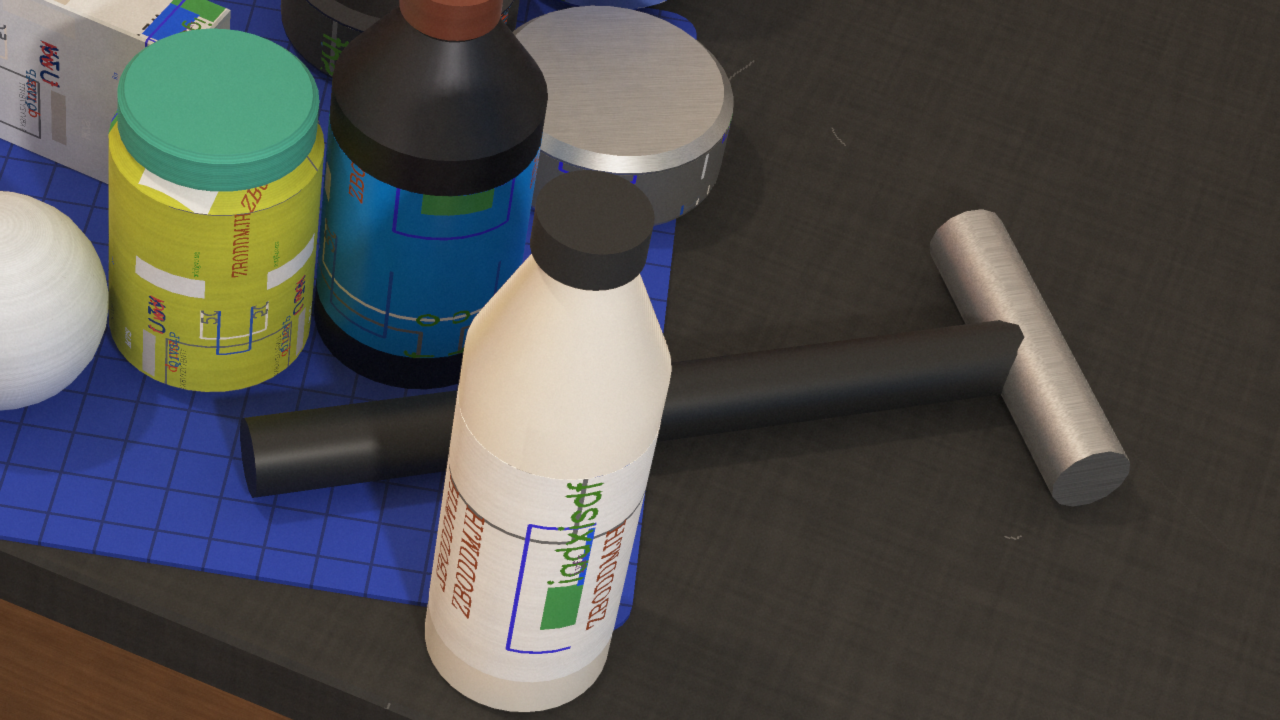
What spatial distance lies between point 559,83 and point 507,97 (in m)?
0.13

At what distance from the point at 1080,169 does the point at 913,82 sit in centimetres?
7.1

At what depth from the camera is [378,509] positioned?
32.53 inches

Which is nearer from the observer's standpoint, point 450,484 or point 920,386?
point 450,484

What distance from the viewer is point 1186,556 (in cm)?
86.3

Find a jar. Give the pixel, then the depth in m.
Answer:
[213,209], 0.783 m

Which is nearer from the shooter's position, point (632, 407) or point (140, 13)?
point (632, 407)

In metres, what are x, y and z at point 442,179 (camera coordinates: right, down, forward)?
(-0.058, -0.053, 0.794)

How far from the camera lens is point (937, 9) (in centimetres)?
103.4

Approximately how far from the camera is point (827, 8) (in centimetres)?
102.5

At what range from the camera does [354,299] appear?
0.84 m

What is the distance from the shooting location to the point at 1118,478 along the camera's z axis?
0.86 metres

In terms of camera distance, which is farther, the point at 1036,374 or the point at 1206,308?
the point at 1206,308

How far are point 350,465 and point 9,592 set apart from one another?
4.33 inches

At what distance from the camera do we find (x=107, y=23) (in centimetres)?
85.2

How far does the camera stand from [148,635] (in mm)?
801

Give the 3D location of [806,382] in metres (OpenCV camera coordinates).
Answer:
(0.053, 0.007, 0.857)

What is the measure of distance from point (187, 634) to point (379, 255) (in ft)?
0.42
